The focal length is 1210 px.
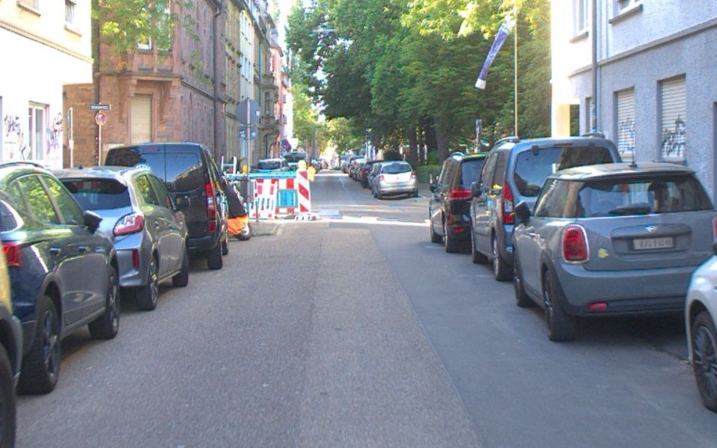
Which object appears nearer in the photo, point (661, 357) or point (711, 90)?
point (661, 357)

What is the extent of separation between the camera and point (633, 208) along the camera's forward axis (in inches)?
402

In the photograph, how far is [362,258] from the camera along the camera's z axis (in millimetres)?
18951

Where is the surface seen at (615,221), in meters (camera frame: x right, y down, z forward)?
(2.16, -0.02, 10.16)

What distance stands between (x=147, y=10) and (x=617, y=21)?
20077 mm

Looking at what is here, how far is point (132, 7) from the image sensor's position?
3977cm

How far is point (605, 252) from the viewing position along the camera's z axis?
33.0ft

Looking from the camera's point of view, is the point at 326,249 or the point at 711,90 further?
the point at 326,249

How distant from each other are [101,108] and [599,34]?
20334mm

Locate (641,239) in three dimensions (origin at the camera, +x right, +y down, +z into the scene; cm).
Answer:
(236, 12, 1007)

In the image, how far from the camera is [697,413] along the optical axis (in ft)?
24.1

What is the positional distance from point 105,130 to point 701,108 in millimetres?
31937

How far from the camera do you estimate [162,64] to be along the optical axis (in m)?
42.1

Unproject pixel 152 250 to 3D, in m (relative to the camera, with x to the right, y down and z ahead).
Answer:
(-2.14, 0.26, 12.57)

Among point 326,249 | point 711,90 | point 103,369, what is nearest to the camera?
point 103,369

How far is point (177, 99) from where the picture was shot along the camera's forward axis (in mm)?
48910

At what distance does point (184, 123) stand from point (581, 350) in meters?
43.2

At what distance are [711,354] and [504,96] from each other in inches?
2058

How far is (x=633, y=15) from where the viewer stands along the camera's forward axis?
2293 centimetres

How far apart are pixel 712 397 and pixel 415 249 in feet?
43.3

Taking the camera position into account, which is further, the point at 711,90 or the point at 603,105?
the point at 603,105

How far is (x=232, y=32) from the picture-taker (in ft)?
254

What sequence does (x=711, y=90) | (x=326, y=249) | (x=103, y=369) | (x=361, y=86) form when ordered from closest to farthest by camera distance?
(x=103, y=369)
(x=711, y=90)
(x=326, y=249)
(x=361, y=86)
